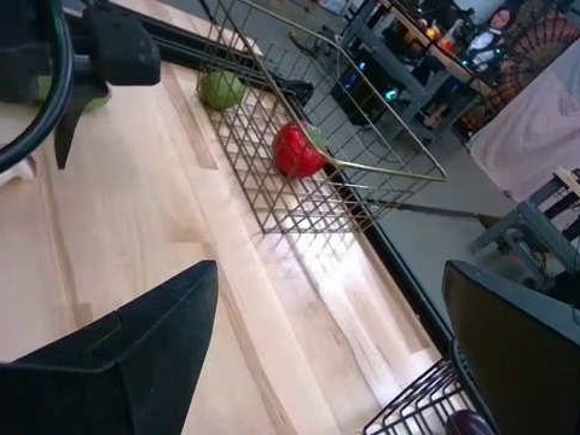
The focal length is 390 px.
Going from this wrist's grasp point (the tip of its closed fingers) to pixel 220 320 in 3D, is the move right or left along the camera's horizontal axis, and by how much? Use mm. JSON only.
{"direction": "left", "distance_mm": 68}

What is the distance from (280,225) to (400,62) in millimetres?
3311

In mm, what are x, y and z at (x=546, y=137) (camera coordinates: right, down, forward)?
(2692, -842, 3987)

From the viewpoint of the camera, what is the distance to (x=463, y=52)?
10.628 feet

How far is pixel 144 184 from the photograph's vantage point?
0.359 m

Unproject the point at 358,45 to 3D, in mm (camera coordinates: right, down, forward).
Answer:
(650, -1634, 3688)

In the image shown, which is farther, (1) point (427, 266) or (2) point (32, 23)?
(1) point (427, 266)

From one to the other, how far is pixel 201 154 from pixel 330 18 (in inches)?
202.65

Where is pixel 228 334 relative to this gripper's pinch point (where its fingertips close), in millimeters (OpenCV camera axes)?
(-61, 72, 195)

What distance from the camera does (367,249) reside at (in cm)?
49.3

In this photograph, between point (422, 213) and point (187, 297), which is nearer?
point (187, 297)

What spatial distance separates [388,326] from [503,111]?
15.507 ft

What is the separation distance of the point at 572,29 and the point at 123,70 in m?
4.951

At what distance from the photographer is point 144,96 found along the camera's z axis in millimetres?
449

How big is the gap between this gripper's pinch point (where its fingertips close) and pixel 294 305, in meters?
0.260

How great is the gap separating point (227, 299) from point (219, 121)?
261mm

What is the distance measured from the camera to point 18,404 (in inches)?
1.65

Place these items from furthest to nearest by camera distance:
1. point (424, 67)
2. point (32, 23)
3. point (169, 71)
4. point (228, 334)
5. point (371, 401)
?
point (424, 67) > point (169, 71) > point (371, 401) > point (228, 334) > point (32, 23)

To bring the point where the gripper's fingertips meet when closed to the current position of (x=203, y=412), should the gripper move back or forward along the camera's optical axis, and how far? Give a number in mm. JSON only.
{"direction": "forward", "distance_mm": 146}

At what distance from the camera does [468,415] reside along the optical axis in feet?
1.108

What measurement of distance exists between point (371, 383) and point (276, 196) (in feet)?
0.734

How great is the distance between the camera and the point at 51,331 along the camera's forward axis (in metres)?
0.238

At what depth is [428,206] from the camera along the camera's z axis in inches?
119.10

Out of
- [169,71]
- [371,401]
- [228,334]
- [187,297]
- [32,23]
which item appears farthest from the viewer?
[169,71]

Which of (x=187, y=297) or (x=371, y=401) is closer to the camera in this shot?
(x=187, y=297)

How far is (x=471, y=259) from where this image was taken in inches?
110.37

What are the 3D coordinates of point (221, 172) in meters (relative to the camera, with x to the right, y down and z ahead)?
(-0.075, -0.050, 0.435)
